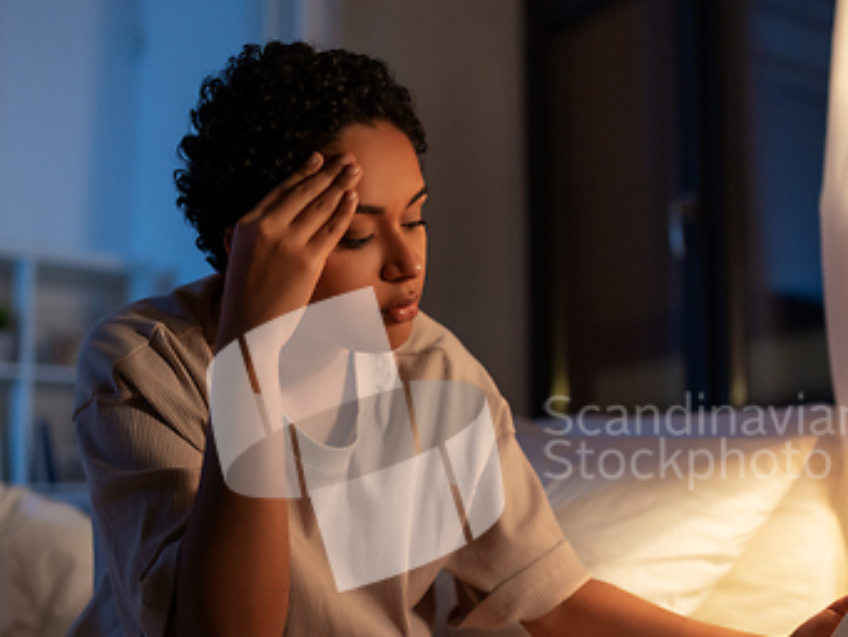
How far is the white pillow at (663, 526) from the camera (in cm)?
130.5
